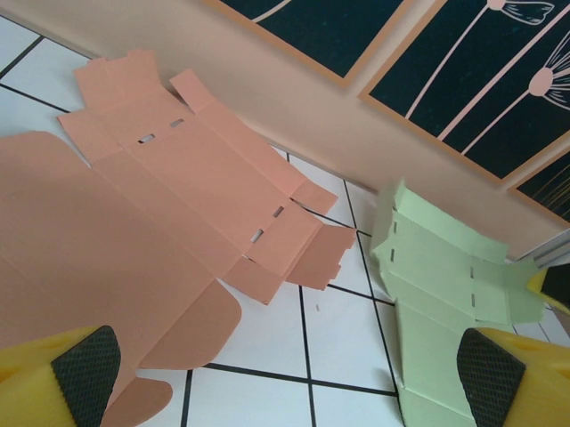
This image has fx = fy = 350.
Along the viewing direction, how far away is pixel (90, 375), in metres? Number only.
0.083

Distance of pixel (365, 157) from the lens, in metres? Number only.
0.545

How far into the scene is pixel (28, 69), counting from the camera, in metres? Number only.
0.321

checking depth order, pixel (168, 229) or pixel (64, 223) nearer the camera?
pixel (64, 223)

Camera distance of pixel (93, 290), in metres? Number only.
0.233

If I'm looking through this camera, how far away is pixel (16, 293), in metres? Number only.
0.206

